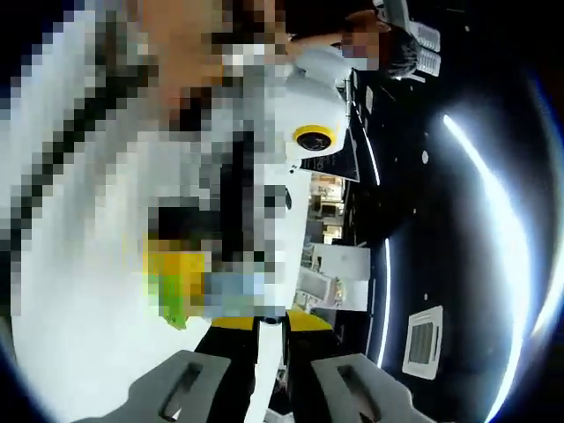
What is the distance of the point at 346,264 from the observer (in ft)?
15.21

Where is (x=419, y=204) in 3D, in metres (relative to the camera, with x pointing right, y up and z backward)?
(2.431, 0.294, -2.406)

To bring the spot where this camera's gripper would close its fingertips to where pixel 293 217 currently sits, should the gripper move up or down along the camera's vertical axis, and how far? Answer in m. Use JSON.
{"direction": "up", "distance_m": 0.079}

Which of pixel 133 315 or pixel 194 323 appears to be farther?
pixel 194 323

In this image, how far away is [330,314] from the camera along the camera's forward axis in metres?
4.33

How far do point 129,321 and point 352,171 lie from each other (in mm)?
721

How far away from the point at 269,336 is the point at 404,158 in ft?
12.13

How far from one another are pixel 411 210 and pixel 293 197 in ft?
10.03

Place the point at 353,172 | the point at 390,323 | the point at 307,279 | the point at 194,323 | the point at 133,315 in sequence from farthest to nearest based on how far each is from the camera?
the point at 390,323
the point at 307,279
the point at 353,172
the point at 194,323
the point at 133,315

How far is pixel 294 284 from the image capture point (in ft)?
3.66

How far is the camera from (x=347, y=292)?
3695 millimetres

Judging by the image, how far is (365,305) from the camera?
3.54 m

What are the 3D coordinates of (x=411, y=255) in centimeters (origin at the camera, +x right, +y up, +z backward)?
(240.2, -57.6, -259.6)

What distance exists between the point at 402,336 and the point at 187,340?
140.11 inches

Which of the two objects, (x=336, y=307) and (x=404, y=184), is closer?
(x=404, y=184)

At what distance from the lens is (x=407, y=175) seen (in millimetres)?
2759

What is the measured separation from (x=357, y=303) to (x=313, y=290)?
258.5 cm

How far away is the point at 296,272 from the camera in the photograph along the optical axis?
1.14m

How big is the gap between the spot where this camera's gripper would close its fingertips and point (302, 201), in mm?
990

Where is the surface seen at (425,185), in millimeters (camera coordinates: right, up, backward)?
(2423, 595, -2224)

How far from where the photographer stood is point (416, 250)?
2.45 meters

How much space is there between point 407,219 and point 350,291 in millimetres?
1977

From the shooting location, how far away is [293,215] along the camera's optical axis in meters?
0.85

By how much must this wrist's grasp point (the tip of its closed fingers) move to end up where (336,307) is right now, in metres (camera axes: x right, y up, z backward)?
(1.328, -1.809, -3.463)

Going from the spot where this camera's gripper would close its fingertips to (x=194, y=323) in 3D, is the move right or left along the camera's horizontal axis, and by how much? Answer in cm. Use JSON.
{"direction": "left", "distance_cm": 12.3}

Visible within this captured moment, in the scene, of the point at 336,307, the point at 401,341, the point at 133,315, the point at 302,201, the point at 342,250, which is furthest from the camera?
the point at 342,250

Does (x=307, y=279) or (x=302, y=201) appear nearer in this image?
(x=302, y=201)
